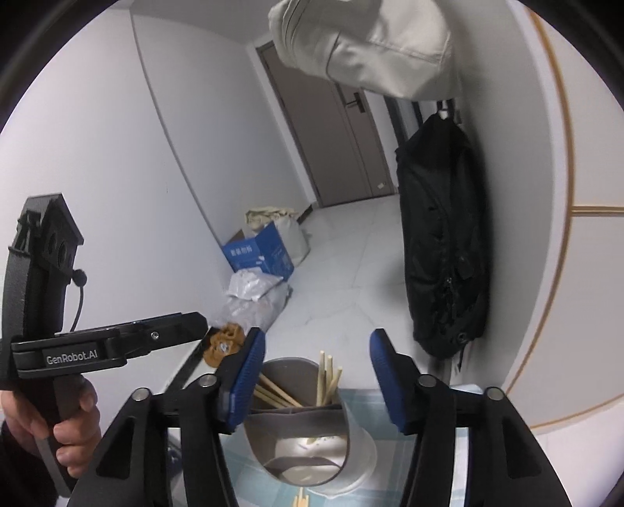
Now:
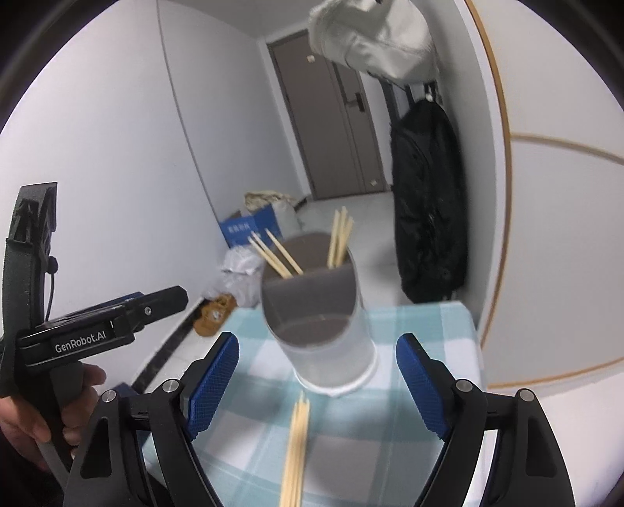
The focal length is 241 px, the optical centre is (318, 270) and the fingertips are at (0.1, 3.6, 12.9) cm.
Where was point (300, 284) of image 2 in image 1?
[292, 418]
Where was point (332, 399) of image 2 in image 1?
[331, 496]
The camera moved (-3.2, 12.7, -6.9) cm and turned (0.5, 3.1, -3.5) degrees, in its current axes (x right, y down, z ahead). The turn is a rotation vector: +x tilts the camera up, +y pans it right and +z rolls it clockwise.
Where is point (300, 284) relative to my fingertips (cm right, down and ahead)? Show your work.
In image 1: (292, 418)
Lens distortion: too large to triangulate
Depth by eye ≈ 26.9 cm
Right of the camera = (x - centre x) · depth / focal length = (300 - 318) · 26.9 / 241 = -2.0 cm
Down from the camera = (y - centre y) · depth / focal length = (284 - 270) · 26.9 / 241 = 1.6 cm
From the fingertips = (right, down, depth) - fingertips = (-2.0, 1.6, 26.9) - (0.1, 3.6, 12.9) = (-2.1, -2.0, 14.0) cm
Between the fingers? no
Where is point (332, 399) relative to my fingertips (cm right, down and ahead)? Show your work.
In image 1: (331, 496)
Lens distortion: too large to triangulate
Depth by eye ≈ 27.3 cm
Right of the camera ≈ 1.7 cm
Down from the camera ≈ 16.2 cm
From the fingertips = (right, down, depth) - fingertips = (1.7, 16.2, 27.3) - (0.1, 3.6, 12.9) = (1.6, 12.6, 14.4) cm
Between the fingers? no
